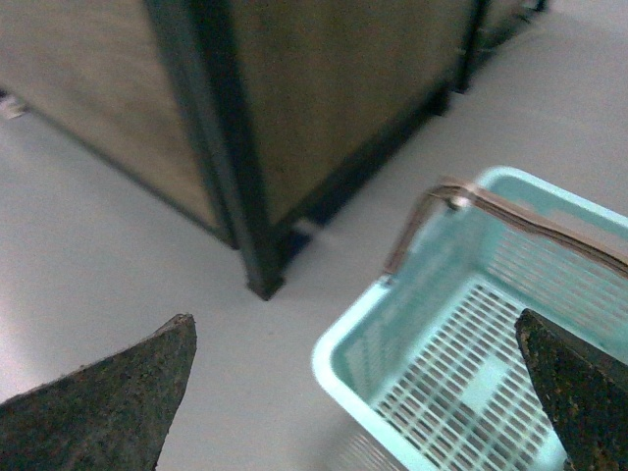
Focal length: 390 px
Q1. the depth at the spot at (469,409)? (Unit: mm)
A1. Close to 490 mm.

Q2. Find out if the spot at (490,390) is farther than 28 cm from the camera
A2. Yes

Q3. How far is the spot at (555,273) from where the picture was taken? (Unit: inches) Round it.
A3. 20 in from the camera.

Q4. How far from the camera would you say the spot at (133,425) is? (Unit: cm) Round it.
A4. I'd estimate 7 cm.

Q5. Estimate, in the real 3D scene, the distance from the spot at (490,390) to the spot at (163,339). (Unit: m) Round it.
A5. roughly 0.52 m

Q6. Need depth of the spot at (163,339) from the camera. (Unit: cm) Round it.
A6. 8 cm, roughly.

